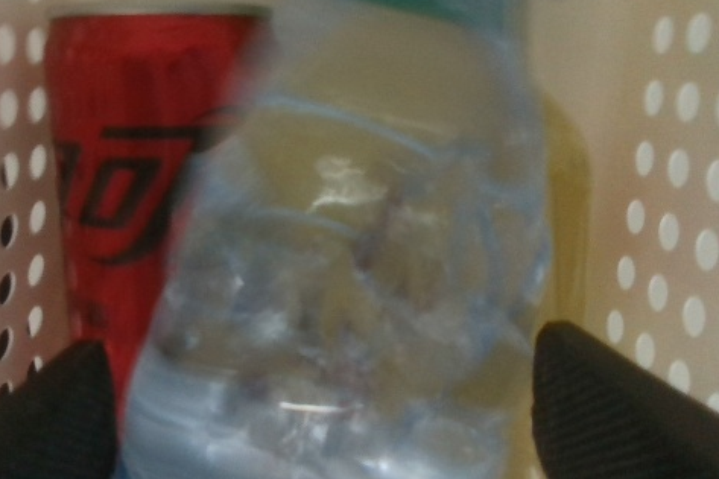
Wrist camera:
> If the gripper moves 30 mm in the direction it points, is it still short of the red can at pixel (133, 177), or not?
yes
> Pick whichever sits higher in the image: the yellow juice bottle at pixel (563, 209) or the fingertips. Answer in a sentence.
The yellow juice bottle at pixel (563, 209) is higher in the image.
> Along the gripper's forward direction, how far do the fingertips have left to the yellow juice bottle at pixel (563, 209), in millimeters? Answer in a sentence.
Ignoring sideways offset, the yellow juice bottle at pixel (563, 209) is ahead of the fingertips along the approach axis by 85 mm.
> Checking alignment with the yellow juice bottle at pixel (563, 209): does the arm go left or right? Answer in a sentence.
Relative to the end effector, the yellow juice bottle at pixel (563, 209) falls on the right.
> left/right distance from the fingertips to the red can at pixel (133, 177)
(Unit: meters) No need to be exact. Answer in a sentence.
In the left-right direction, the red can at pixel (133, 177) is displaced from the claw by 0.04 m to the left.
